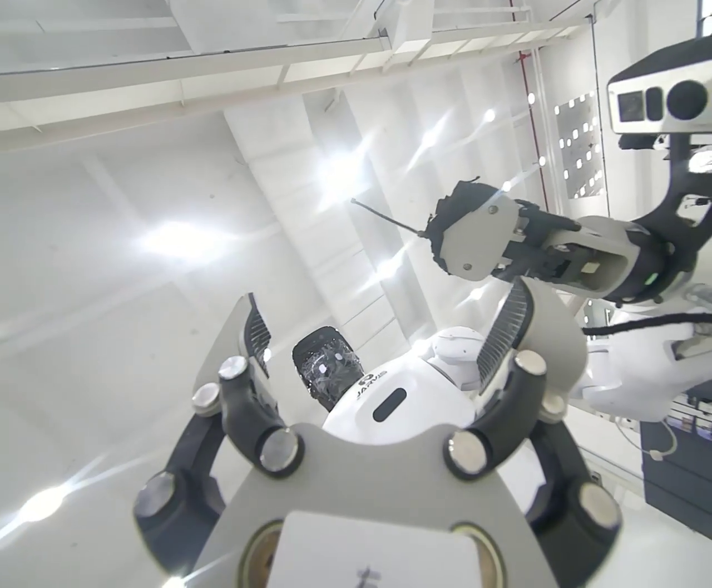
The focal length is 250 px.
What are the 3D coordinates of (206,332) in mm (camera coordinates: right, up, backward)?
(-1675, -565, -2424)

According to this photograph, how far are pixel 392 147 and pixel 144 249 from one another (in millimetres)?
2952

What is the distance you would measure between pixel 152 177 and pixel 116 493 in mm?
2731

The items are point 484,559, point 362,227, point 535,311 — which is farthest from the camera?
point 362,227

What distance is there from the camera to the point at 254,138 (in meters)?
2.353

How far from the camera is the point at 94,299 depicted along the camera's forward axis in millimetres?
2010

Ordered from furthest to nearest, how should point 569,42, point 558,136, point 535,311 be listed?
1. point 558,136
2. point 569,42
3. point 535,311

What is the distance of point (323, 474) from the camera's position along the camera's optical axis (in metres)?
0.061

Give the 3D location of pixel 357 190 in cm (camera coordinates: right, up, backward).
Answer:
(-25.5, 110.4, -324.8)

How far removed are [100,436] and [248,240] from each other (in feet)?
6.786

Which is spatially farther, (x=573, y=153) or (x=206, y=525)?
(x=573, y=153)

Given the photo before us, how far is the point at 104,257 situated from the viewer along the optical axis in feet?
6.584

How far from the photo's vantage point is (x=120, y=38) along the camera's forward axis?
1.866 metres

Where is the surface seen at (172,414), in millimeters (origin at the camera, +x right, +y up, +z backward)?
(-1907, -1298, -2311)

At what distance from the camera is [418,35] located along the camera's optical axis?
233.9cm

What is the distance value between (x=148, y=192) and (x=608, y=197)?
7.520 metres

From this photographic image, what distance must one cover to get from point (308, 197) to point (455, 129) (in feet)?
9.238

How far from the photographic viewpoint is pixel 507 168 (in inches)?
188.73

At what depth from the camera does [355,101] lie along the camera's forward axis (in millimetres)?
2995

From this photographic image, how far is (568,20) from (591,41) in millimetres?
666

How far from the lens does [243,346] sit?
0.313 feet

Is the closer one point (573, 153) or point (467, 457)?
point (467, 457)
